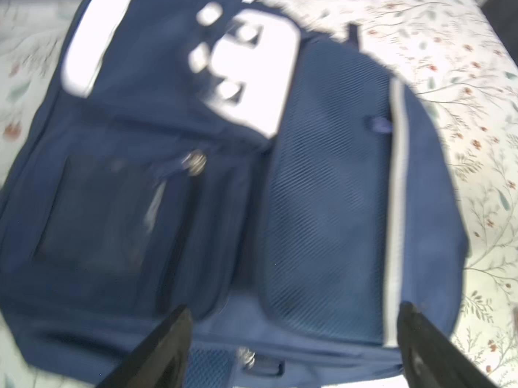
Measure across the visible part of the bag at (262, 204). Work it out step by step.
Physical size ≈ 37.2 cm
Edges: (14, 161), (467, 240)
Size in the image = √((467 - 14)² + (240 - 161)²) = 460 px
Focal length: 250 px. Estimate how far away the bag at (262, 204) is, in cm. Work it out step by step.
Distance from the camera = focal length × physical size / size in the image = 250 × 37.2 / 460 = 20.2 cm
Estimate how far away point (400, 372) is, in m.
0.200
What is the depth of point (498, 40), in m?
0.528
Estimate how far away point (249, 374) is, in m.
0.183
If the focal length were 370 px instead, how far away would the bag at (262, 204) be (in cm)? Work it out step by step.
Distance from the camera = focal length × physical size / size in the image = 370 × 37.2 / 460 = 29.9 cm
